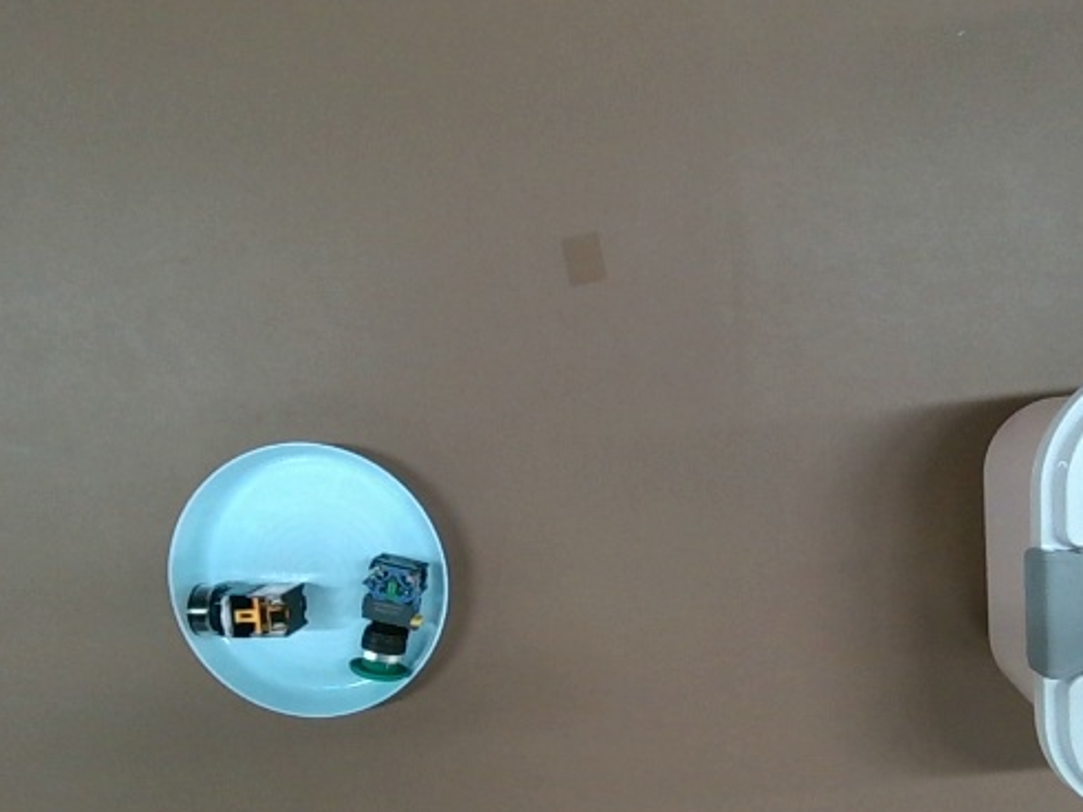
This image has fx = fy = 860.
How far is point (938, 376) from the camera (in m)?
0.55
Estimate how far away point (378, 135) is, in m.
0.53
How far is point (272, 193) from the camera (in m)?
0.54
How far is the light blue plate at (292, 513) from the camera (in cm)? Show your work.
Physical span ≈ 18.4 cm
Opposite edges: (168, 580), (446, 580)
Span in the image = 446 − 168 = 278 px
Distance from the camera = focal length × physical span / span in the image = 860 × 18.4 / 278 = 56.9 cm
